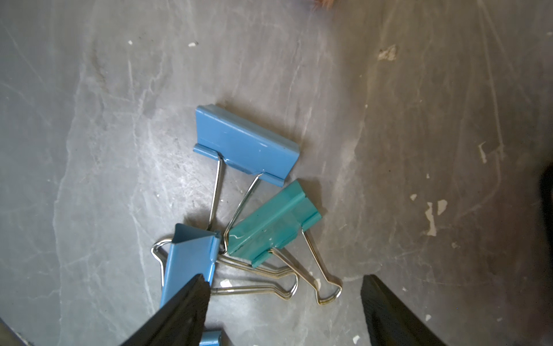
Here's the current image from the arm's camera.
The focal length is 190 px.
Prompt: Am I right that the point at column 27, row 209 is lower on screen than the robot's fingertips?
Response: No.

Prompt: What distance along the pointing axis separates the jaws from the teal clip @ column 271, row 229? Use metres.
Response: About 0.024m along the axis.

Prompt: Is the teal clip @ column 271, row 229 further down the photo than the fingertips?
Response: No.

